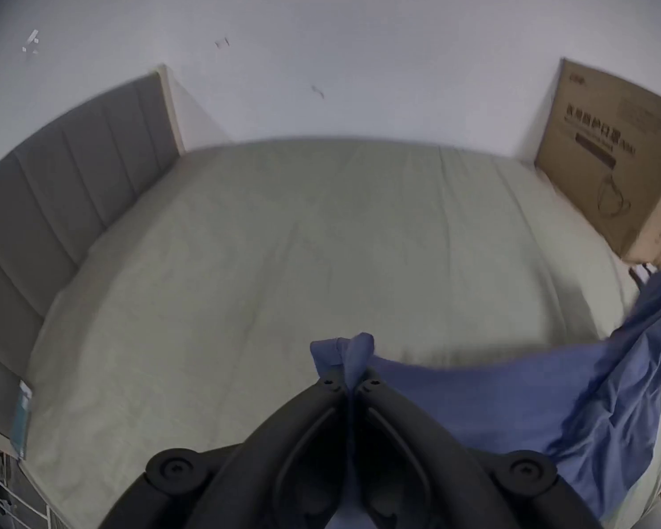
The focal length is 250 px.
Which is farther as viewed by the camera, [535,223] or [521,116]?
[521,116]

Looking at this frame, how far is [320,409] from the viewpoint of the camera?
77mm

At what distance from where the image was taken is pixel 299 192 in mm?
559

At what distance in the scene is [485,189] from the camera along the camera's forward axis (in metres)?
0.576

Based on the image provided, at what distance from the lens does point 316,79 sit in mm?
696

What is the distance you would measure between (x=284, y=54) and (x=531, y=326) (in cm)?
97.6

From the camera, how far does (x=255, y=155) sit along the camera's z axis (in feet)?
2.434

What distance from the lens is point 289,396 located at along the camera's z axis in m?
0.264

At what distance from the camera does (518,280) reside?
1.182 ft

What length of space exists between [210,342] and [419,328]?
0.283 meters

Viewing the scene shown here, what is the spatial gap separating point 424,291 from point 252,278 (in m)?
0.266

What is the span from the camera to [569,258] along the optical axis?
39.0 centimetres

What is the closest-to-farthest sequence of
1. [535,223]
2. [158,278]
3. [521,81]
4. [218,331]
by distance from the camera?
[218,331], [158,278], [535,223], [521,81]

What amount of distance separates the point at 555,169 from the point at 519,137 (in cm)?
19.6

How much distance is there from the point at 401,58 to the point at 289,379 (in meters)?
0.914

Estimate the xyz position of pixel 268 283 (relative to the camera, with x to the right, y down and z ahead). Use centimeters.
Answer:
(-9.5, 2.9, 37.9)

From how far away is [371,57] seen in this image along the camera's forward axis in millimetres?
626

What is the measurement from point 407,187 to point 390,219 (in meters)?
0.148

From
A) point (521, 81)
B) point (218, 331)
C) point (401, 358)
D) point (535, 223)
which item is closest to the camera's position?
point (401, 358)

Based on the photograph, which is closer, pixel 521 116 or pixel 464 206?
pixel 464 206

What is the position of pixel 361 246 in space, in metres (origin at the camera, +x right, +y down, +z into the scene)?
(0.053, -0.032, 0.429)

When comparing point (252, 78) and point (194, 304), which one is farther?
point (252, 78)

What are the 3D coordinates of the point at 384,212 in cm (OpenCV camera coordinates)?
(10.9, -10.6, 49.6)
